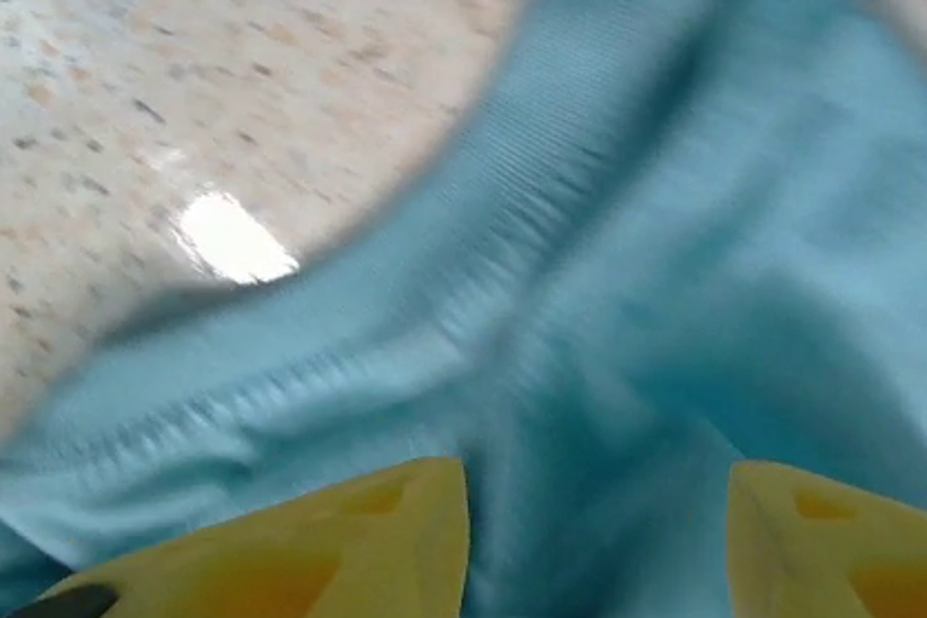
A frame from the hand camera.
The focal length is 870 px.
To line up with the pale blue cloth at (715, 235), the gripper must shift right.
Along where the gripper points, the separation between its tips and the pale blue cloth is 6.6 cm.
